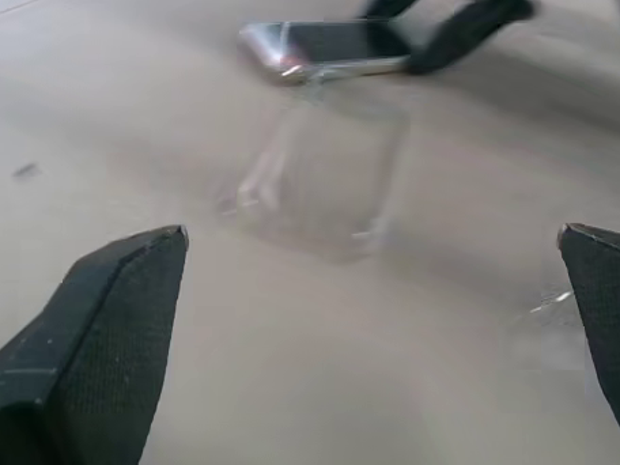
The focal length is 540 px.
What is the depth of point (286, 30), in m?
0.31
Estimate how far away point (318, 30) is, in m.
0.32
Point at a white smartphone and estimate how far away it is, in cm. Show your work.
Position in the image: (294, 50)
Edge pixels: (252, 53), (411, 50)
Span in pixels = √((411 − 252)² + (53 − 50)²) = 159 px
Physical span ≈ 9.5 cm
Distance from the camera = focal length × physical span / span in pixels = 540 × 9.5 / 159 = 32.3 cm
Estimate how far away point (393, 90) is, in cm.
30.2
